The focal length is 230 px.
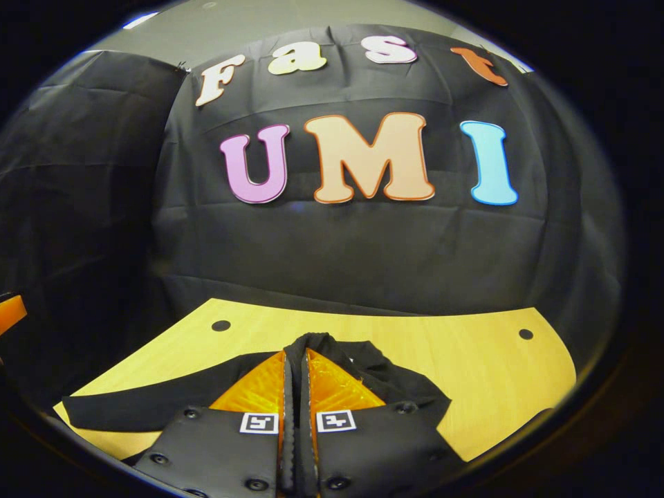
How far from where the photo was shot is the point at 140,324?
772 millimetres

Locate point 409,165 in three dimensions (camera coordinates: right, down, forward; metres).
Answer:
(0.240, -0.284, 0.620)

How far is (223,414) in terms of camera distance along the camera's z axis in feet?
0.179

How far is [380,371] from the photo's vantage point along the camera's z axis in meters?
0.364

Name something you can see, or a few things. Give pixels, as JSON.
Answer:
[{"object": "table", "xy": [475, 359]}, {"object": "black garment", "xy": [164, 404]}]

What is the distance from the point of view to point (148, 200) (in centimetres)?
77.0

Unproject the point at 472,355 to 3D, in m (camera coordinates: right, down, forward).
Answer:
(0.353, 0.266, 0.408)

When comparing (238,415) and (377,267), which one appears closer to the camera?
(238,415)

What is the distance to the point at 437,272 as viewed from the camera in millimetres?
663

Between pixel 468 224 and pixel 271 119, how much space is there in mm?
749

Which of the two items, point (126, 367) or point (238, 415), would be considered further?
point (126, 367)

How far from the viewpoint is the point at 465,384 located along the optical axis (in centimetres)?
32.5

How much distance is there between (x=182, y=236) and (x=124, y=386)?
2.607 ft

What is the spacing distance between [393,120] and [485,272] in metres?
0.596

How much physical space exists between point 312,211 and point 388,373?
1.851 feet

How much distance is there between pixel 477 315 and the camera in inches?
22.97

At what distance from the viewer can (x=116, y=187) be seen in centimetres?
55.4

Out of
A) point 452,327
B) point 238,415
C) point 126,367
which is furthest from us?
point 452,327
